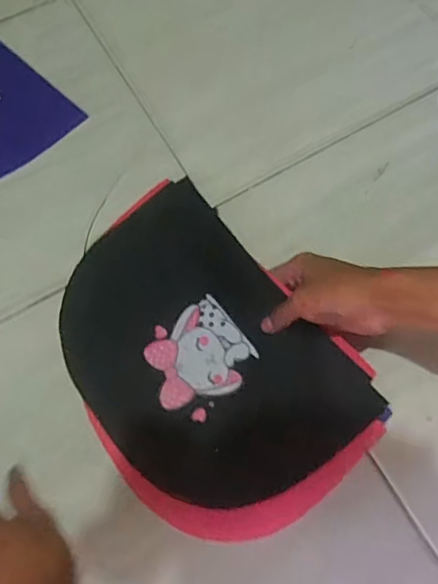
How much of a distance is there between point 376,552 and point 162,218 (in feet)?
1.180

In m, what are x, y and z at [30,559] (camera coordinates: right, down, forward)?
(-0.139, 0.192, 0.434)

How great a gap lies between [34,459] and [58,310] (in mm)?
137

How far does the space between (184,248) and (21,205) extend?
188 millimetres

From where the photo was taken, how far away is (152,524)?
0.512 m

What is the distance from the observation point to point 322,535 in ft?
1.658

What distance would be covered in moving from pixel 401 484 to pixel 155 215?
0.343 m

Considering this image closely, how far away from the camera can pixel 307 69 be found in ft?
2.065

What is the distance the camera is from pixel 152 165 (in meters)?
0.601

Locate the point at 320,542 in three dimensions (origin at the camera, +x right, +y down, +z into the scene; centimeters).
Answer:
(8.7, 20.9, 50.4)

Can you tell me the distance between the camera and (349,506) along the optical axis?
50.8cm

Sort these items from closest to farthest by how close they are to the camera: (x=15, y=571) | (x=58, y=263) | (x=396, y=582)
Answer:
(x=15, y=571), (x=396, y=582), (x=58, y=263)

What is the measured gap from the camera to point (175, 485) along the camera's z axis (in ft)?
1.644

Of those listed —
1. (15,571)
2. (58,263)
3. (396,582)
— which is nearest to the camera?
(15,571)

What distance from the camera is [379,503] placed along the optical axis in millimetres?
505

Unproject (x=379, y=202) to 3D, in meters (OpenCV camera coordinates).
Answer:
(0.176, -0.100, 0.581)

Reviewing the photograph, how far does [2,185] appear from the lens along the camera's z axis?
1.921 feet

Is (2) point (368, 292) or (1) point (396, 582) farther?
(1) point (396, 582)

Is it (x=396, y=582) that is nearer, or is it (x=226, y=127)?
(x=396, y=582)

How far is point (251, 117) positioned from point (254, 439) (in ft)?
1.142

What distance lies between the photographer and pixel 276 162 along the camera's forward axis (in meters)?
0.595

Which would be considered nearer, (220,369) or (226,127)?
(220,369)

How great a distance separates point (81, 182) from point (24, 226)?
0.078 m
